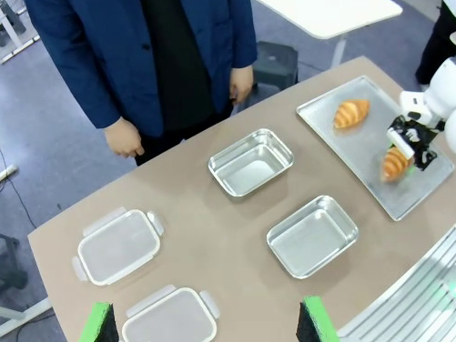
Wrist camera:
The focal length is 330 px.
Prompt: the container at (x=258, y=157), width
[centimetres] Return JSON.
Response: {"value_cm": 12.2}

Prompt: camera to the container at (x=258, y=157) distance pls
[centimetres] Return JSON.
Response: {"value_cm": 82.3}

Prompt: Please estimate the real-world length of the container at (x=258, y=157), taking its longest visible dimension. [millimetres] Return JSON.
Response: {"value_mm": 181}

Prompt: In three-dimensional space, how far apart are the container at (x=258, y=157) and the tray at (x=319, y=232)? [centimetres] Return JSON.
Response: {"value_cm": 24.4}

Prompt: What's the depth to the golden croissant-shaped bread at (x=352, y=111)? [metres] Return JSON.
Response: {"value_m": 0.804}

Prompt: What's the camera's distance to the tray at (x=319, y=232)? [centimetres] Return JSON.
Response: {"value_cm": 73.0}

